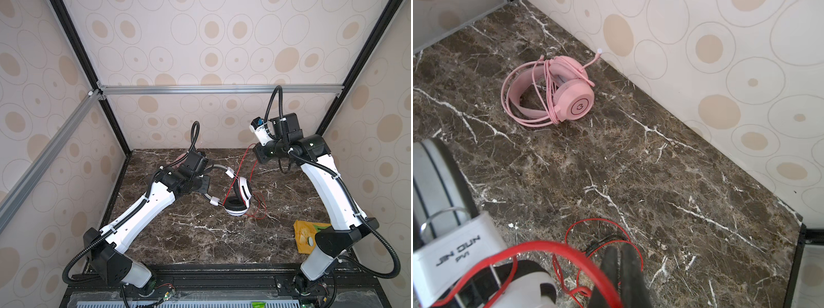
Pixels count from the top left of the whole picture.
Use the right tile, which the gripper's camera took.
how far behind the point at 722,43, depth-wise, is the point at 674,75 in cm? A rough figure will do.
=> 12 cm.
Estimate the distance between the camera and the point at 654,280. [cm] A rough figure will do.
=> 42 cm.
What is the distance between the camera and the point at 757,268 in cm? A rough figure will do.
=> 47 cm.
